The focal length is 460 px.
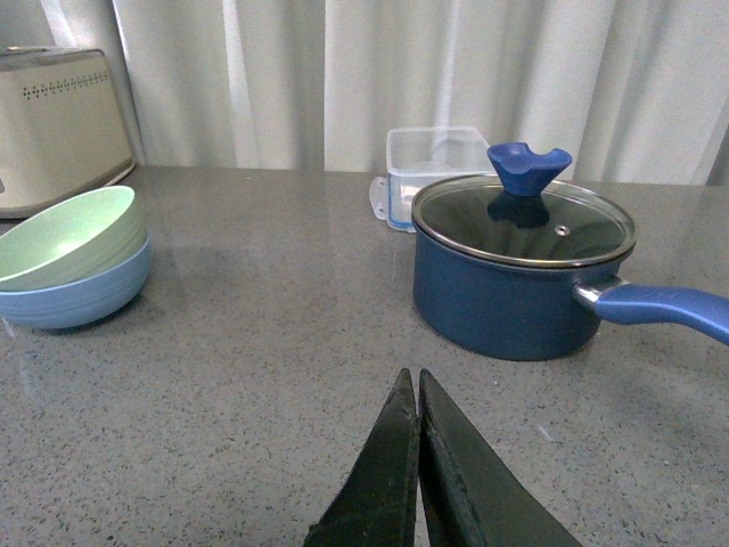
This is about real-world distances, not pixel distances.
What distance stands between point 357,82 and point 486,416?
529 mm

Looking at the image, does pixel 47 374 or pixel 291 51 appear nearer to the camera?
pixel 47 374

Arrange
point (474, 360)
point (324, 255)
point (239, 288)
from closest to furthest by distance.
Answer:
point (474, 360) < point (239, 288) < point (324, 255)

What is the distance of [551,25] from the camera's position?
23.80 inches

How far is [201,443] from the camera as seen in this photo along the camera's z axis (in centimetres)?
27.6

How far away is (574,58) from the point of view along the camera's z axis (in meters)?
0.611

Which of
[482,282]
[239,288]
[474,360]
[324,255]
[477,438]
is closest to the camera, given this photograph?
[477,438]

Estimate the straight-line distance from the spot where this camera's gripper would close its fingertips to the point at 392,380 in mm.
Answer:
230

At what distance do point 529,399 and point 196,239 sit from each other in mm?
393

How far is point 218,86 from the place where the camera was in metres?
0.694

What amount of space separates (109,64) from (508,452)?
746mm

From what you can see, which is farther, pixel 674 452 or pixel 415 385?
pixel 674 452

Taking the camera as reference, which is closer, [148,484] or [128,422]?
[148,484]

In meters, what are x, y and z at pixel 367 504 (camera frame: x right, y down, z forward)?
(0.000, 0.031, 0.062)

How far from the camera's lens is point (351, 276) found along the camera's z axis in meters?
0.448

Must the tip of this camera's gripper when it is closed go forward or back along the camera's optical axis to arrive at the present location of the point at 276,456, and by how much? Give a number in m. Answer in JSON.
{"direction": "forward", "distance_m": 0.168}

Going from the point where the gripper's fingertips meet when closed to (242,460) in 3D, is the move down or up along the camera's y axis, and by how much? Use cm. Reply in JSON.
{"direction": "down", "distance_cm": 8.5}

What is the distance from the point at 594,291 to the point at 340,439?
0.617ft

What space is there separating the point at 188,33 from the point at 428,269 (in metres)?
0.559

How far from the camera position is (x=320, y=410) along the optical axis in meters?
0.299

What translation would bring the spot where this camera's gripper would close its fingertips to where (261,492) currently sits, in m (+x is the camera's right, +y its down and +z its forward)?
(-0.065, 0.095, 0.148)

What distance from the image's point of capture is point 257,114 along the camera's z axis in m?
0.694

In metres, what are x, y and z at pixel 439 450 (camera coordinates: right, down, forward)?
(0.012, 0.028, 0.075)

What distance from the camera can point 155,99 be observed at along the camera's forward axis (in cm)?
69.3

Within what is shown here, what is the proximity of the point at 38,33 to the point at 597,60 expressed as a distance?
809mm

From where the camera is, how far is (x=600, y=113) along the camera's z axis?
0.672m

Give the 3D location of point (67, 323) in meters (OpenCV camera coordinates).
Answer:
(-0.232, 0.034, 0.351)
